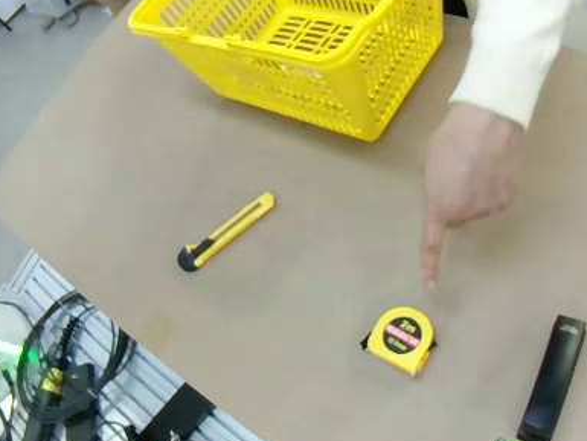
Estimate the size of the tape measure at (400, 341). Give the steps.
Physical size ≈ 5.9 cm
Edge pixels: (389, 362), (419, 311)
Size in pixels = √((419 − 389)² + (362 − 311)²) = 59 px
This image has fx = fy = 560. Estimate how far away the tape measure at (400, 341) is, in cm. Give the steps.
Distance from the camera = focal length × physical size / size in pixels = 560 × 5.9 / 59 = 56.0 cm
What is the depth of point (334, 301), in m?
0.599
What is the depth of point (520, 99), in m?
0.435
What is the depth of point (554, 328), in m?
0.481
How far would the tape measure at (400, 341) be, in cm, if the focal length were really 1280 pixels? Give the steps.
Distance from the camera = focal length × physical size / size in pixels = 1280 × 5.9 / 59 = 128.0 cm
